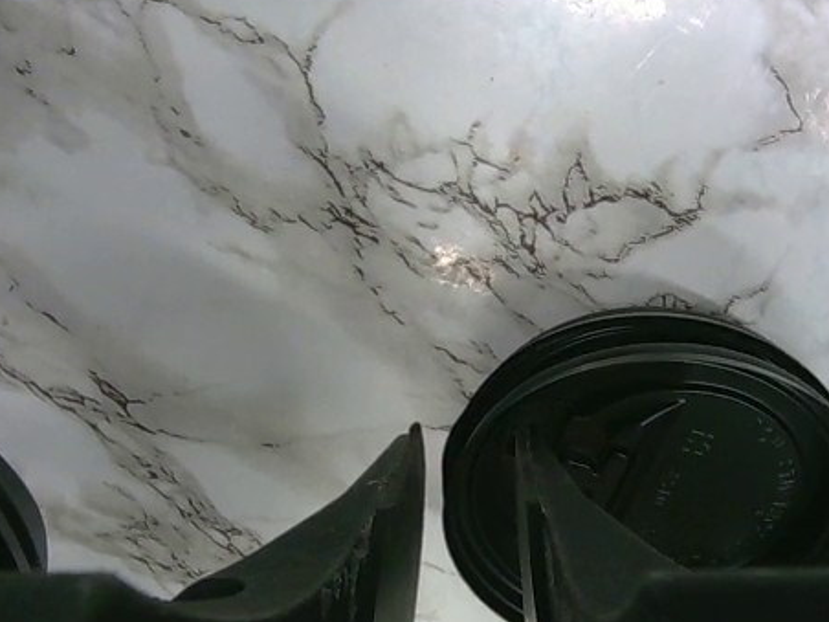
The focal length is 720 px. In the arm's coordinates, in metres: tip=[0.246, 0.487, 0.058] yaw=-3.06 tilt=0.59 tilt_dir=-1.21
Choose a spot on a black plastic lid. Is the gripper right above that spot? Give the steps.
Black plastic lid: pixel (683, 422)
Where the gripper would land: (482, 425)
Gap right in the picture ~ 0.044 m
Gap up in the picture ~ 0.000 m
Picture right, in the arm's axes = (cos(yaw), sin(yaw)) = (cos(-3.06), sin(-3.06)) = (-0.997, -0.082)
Picture up, in the arm's axes = (-sin(yaw), cos(yaw)) = (0.082, -0.997)
Move = gap right * picture right + gap up * picture up = 0.044 * (-0.997, -0.082) + 0.000 * (0.082, -0.997) = (-0.044, -0.004) m
Goal = tip + move = (0.246, 0.487) + (-0.044, -0.004) = (0.202, 0.483) m
Distance to move = sqrt((-0.044)**2 + (-0.004)**2) = 0.044 m
Lined up (within 0.02 m)? 0.044 >= 0.02, so no
